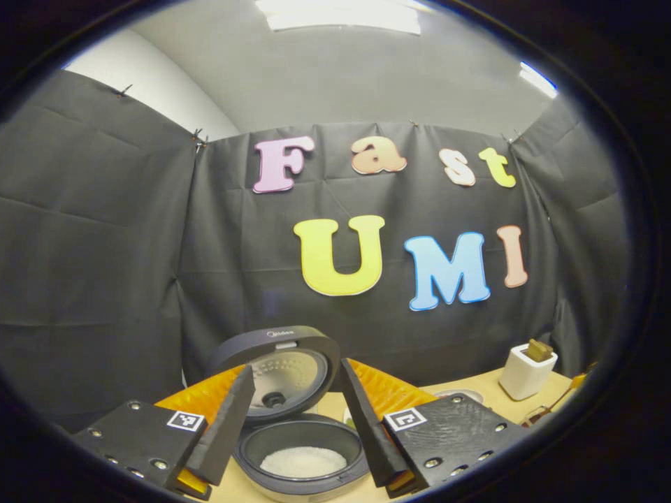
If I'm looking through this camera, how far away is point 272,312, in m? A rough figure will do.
Approximately 0.77 m

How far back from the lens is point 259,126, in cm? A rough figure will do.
Approximately 258 cm

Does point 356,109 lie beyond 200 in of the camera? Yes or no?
No

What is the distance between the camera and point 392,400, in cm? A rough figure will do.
Approximately 9 cm

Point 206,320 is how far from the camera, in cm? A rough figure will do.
Approximately 76 cm

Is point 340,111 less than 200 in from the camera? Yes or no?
Yes

